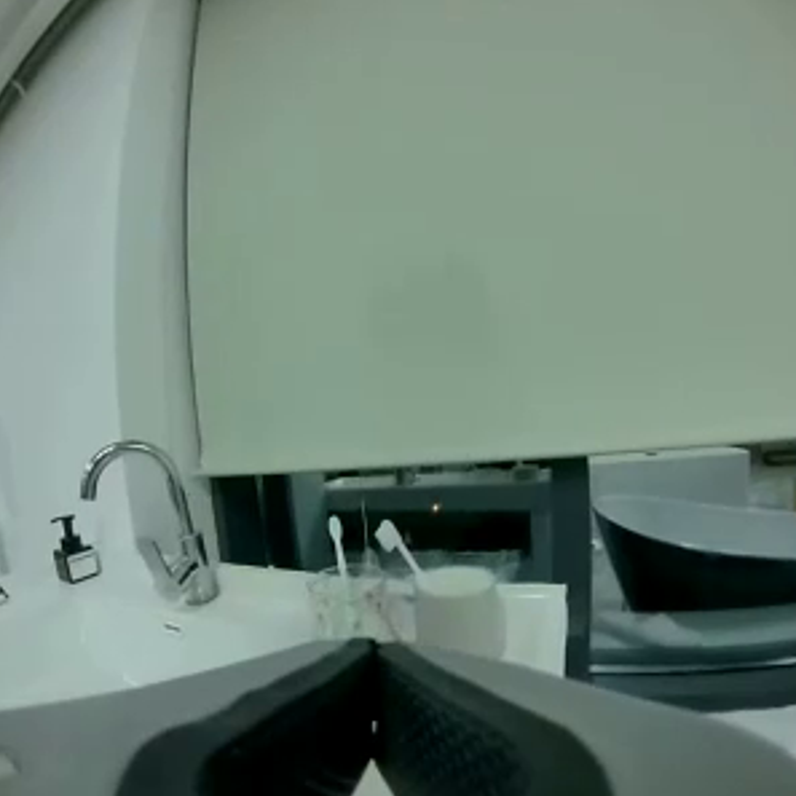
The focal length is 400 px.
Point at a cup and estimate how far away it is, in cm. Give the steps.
Location: (456, 612)
Opposite edges: (416, 612), (502, 612)
Span in pixels = 502 - 416 = 86 px
Real span ≈ 8.4 cm
Depth = focal length · real span / span in pixels = 400 · 8.4 / 86 = 39.1 cm
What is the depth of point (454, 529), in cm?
124.0
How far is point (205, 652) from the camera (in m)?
0.49
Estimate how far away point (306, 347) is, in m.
0.77
